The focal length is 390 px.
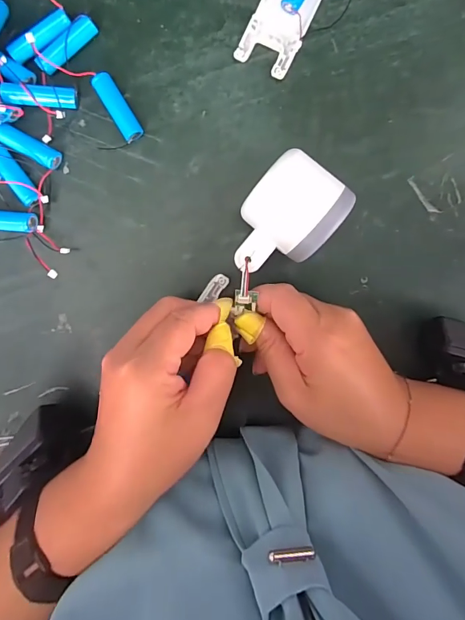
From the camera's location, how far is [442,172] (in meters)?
0.275

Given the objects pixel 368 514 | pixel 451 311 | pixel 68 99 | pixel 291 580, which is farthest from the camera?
pixel 451 311

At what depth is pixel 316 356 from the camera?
231mm

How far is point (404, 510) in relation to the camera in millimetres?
229

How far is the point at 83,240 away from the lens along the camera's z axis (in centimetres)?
28.8

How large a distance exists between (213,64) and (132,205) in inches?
4.83

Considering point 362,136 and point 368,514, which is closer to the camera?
point 368,514

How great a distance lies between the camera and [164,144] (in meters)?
0.272

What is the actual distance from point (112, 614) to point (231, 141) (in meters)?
0.289

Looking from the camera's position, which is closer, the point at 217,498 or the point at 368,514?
the point at 368,514

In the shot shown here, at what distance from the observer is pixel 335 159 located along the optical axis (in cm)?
27.2

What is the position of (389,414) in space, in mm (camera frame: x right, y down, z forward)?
(94, 58, 248)

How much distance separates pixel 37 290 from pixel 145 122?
15.2cm

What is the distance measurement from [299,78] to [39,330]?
275 millimetres

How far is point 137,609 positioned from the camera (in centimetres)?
22.1

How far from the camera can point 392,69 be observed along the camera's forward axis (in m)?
0.261

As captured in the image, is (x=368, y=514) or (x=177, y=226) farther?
(x=177, y=226)

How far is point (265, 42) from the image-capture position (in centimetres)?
25.6

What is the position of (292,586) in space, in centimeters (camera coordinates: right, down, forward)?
(2.8, 12.6, 20.7)

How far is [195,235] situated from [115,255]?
0.064m

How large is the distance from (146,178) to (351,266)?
0.167m

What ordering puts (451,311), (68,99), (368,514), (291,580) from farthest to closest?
(451,311), (68,99), (368,514), (291,580)

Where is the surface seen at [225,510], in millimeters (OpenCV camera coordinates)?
(-5, 113, 250)
